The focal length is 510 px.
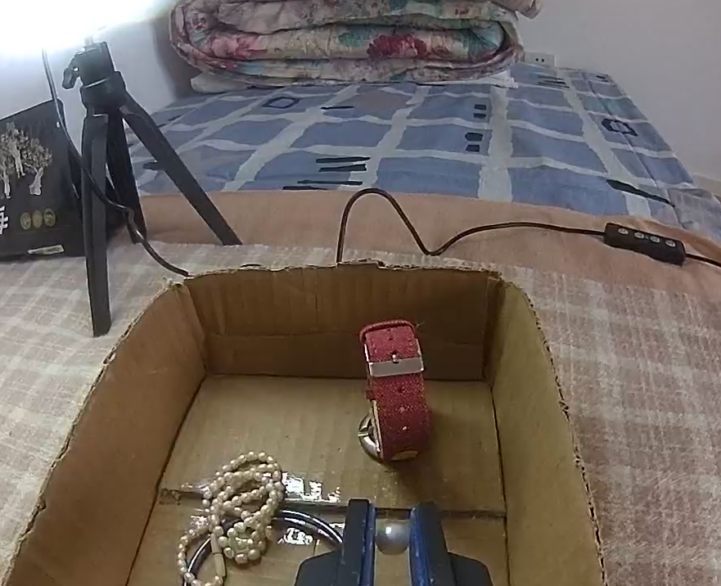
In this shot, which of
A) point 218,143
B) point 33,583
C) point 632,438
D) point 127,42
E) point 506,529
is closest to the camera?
point 33,583

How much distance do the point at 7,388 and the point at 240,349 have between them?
0.592ft

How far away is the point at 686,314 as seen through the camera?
28.1 cm

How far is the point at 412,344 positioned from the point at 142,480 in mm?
130

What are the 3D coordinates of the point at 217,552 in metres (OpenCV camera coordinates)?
(-0.058, 0.099, 0.173)

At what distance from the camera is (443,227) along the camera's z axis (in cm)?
38.7

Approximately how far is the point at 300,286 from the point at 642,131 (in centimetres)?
73.9

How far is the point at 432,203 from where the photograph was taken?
42.4 cm

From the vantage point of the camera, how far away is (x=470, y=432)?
8.52 inches

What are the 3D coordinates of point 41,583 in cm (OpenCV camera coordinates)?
(-10.8, 9.0, 12.1)

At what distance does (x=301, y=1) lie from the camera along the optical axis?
0.895 metres

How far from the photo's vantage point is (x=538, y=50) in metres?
1.232

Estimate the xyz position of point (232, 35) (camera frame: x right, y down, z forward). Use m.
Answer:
(-0.270, -0.553, 0.946)

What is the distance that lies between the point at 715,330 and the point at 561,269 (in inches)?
4.57

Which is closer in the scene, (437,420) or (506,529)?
(506,529)

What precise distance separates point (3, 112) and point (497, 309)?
833mm

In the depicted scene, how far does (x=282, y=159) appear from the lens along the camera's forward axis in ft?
1.979

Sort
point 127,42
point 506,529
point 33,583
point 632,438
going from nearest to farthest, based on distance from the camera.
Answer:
point 33,583, point 506,529, point 632,438, point 127,42

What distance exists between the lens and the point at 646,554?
15.9 cm

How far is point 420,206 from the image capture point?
42.0cm

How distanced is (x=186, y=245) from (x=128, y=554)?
275 millimetres

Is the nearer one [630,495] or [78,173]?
[630,495]

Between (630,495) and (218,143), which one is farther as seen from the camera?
(218,143)
